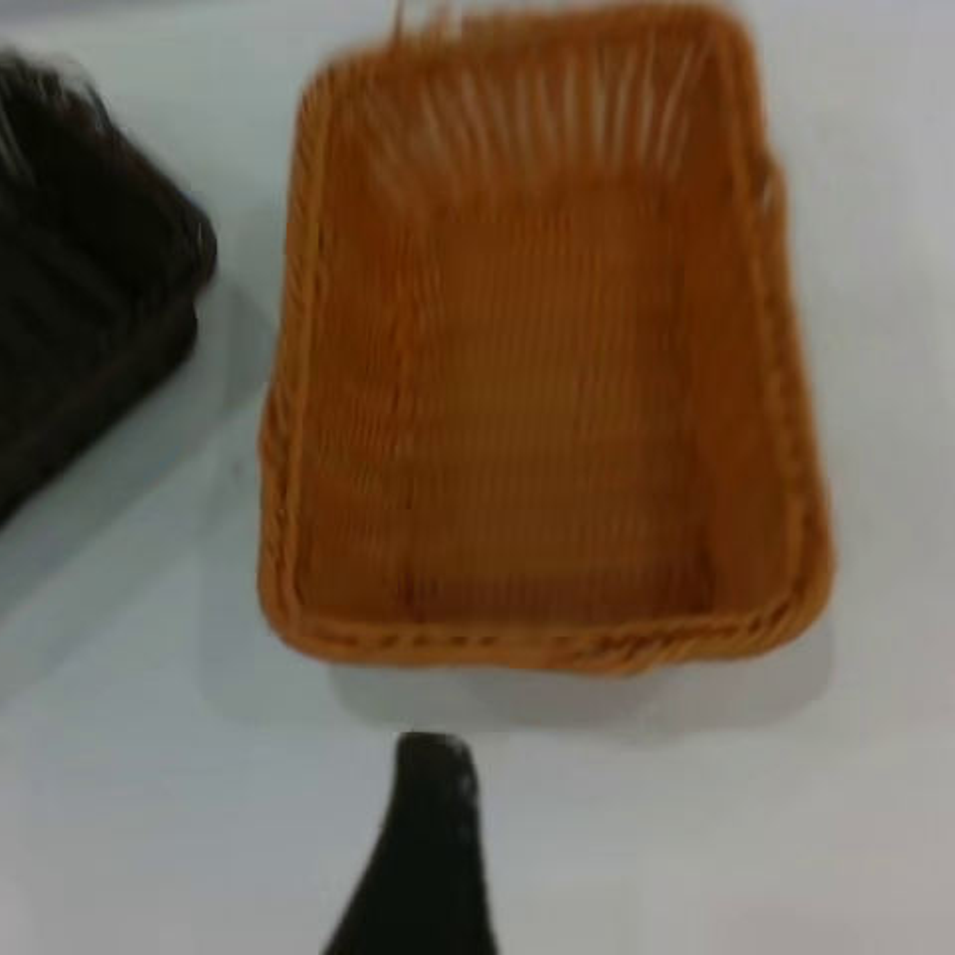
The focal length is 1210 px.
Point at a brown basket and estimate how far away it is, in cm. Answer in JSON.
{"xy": [548, 339], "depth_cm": 53.8}
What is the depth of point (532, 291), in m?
0.551
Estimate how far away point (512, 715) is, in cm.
47.7
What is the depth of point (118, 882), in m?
0.494
